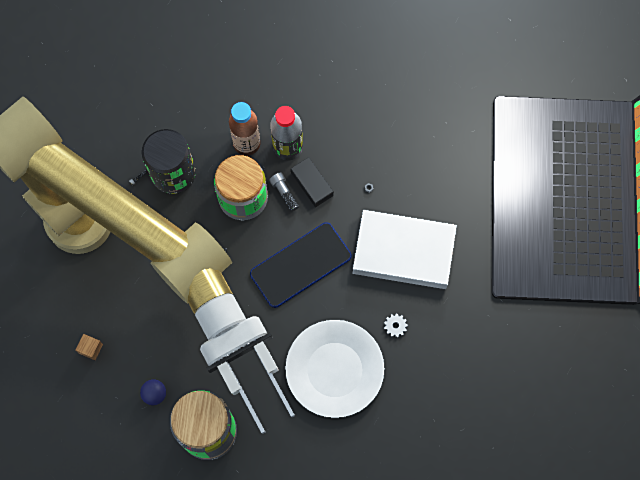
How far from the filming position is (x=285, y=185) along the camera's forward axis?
194.6 centimetres

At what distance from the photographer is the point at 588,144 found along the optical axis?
1.967 meters

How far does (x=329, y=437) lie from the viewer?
1850mm

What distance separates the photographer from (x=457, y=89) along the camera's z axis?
6.595ft

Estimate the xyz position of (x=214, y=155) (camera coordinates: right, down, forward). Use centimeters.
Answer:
(-17.5, -14.0, 198.0)

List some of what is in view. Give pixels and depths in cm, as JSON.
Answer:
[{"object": "jar", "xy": [203, 425], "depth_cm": 170.8}, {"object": "ball", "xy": [153, 392], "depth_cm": 183.1}]

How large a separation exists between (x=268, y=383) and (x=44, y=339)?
0.364m

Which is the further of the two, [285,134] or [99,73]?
[99,73]

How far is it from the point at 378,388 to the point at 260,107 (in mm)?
514

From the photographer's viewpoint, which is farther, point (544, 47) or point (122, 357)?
point (544, 47)

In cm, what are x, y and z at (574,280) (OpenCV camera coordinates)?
(40.6, 6.5, 190.4)

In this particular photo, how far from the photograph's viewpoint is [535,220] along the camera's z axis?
6.340 ft

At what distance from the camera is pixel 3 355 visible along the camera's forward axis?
1.889 meters

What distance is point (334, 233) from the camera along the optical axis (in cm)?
193.3

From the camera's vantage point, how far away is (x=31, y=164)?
1648 mm

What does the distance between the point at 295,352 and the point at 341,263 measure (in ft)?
0.537

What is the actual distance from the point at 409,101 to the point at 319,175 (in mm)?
207
